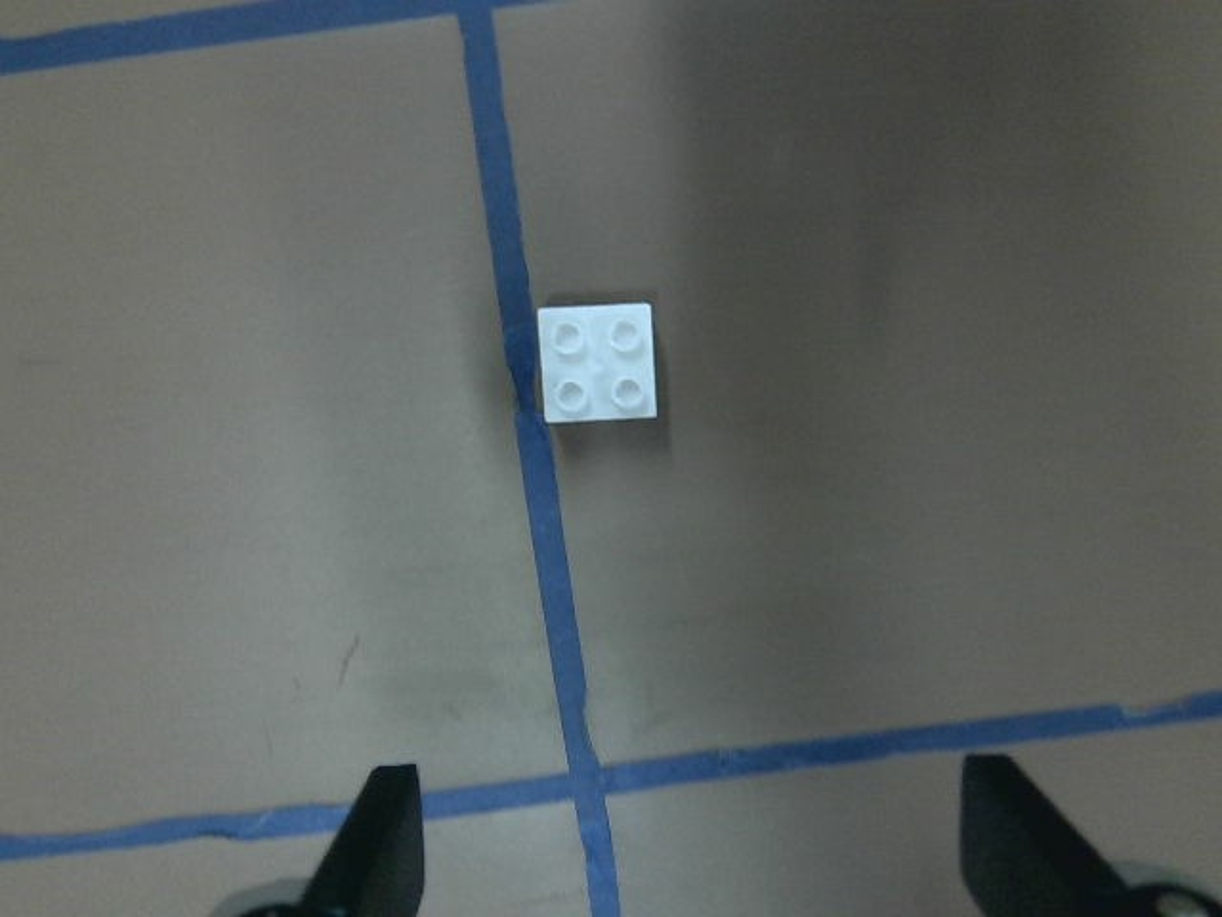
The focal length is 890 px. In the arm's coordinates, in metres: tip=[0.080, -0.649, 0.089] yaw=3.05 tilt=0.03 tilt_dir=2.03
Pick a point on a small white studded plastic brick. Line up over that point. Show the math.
Small white studded plastic brick: pixel (596, 348)
Spot straight below the gripper: (651, 589)
Gap right in the picture ≈ -0.015 m
Gap up in the picture ≈ 0.076 m
Picture right, in the arm's axes = (cos(yaw), sin(yaw)) = (cos(3.05), sin(3.05)) = (-0.996, 0.091)
Picture up, in the arm's axes = (-sin(yaw), cos(yaw)) = (-0.091, -0.996)
Move = gap right · picture right + gap up · picture up = -0.015 · (-0.996, 0.091) + 0.076 · (-0.091, -0.996) = (0.008, -0.077) m
Target = tip + move = (0.080, -0.649) + (0.008, -0.077) = (0.088, -0.726) m
Distance to move = √(0.008² + (-0.077)²) = 0.077 m
Lined up to begin with (within 0.02 m)? 0.077 ≥ 0.02, so no
